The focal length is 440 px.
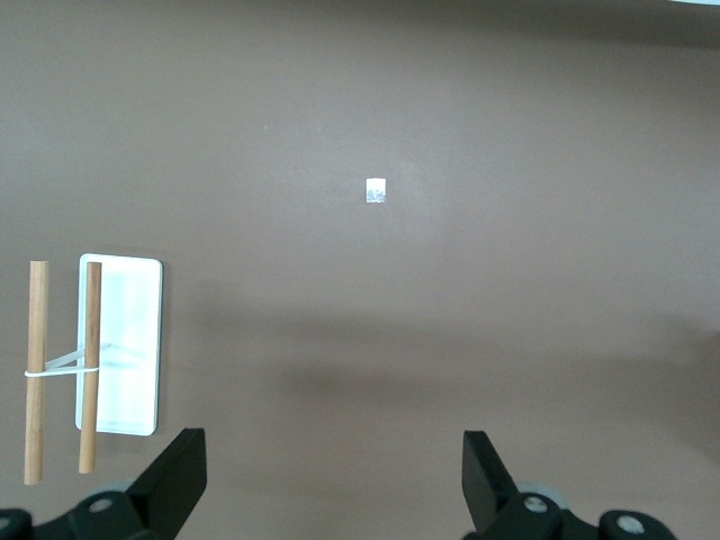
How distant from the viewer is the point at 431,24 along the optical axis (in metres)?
0.549

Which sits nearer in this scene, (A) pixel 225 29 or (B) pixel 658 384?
(A) pixel 225 29

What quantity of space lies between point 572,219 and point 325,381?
1.285 feet

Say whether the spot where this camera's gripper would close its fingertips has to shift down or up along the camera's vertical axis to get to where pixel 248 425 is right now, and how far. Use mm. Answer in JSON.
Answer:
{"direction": "down", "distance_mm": 146}

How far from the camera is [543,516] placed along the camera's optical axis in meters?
0.099

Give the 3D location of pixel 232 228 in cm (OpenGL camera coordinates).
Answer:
(-17.3, 6.0, -57.4)

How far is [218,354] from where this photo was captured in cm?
58.9

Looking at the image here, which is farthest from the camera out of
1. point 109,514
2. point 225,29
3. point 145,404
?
point 145,404

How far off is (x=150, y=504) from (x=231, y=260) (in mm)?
486

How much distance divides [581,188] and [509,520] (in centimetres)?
55.7

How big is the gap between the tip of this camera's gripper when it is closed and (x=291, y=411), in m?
0.457

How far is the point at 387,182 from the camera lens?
567mm

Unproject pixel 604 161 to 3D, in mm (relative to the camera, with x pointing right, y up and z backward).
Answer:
(314, 148, -563)

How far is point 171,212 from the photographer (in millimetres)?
572

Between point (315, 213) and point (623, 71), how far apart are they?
43.5 cm

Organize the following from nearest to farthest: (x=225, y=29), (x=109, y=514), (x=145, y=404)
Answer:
(x=109, y=514) < (x=225, y=29) < (x=145, y=404)

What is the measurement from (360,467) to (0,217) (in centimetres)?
58.9

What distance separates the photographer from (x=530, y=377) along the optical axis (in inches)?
23.19

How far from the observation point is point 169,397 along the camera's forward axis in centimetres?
59.5

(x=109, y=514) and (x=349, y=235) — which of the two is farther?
(x=349, y=235)

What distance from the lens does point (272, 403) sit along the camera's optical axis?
595 millimetres

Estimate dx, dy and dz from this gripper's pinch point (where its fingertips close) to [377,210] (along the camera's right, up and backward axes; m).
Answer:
(0.029, 0.146, -0.407)

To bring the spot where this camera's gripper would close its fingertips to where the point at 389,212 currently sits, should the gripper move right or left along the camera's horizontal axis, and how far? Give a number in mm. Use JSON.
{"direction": "right", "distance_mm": 45}

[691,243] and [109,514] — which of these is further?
[691,243]

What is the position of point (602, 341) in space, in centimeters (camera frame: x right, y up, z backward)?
(32.2, -9.0, -58.4)

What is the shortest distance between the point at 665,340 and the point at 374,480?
1.446 ft

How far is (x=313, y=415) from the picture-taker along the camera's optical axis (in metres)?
0.596
